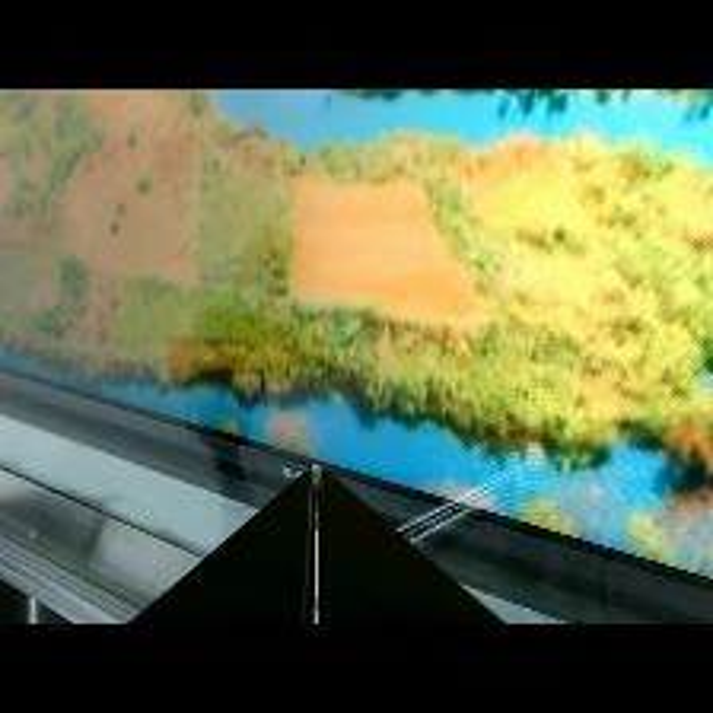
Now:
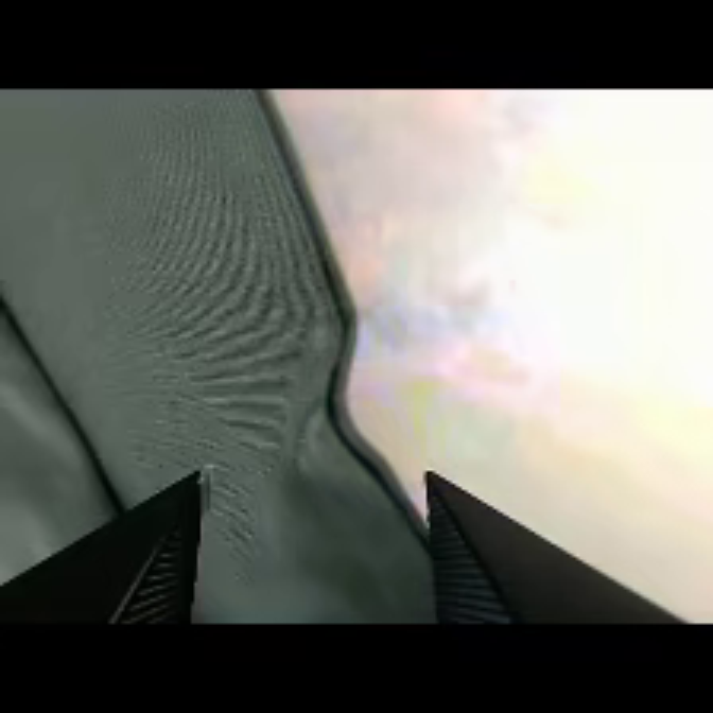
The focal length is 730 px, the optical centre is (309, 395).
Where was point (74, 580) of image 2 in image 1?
on the gripper
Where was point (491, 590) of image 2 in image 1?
on the gripper
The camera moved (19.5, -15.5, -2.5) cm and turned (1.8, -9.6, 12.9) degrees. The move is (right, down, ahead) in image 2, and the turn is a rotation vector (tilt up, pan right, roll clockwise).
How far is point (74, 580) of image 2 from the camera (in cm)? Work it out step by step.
Same point in image 1: it moves with the camera, so can't triangulate
Estimated depth ≈ 11.1 cm
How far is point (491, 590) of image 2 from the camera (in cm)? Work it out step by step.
Same point in image 1: it moves with the camera, so can't triangulate
Estimated depth ≈ 13.1 cm
